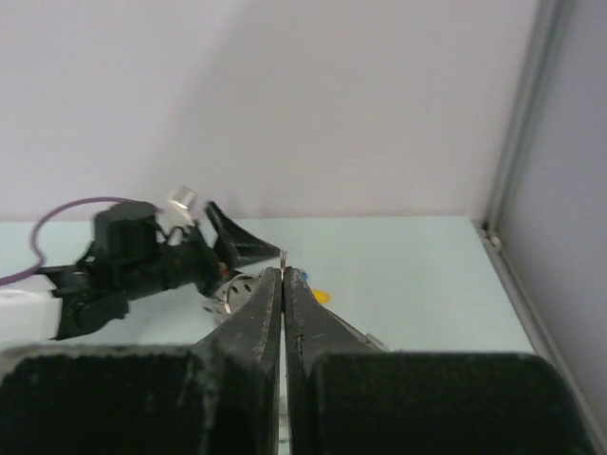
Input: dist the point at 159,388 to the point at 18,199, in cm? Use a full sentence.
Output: A straight line from the point at 159,388 to the point at 18,199 would be 100 cm long.
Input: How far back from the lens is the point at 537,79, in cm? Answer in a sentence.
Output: The camera's distance to the point at 537,79 comes out to 64 cm.
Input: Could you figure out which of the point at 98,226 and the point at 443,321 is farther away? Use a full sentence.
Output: Given the point at 98,226 and the point at 443,321, the farther one from the lens is the point at 443,321.
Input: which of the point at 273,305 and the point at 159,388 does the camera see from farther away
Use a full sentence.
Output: Of the point at 273,305 and the point at 159,388, the one with the larger depth is the point at 273,305.
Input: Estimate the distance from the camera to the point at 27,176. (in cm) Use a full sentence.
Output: Looking through the camera, the point at 27,176 is about 80 cm away.
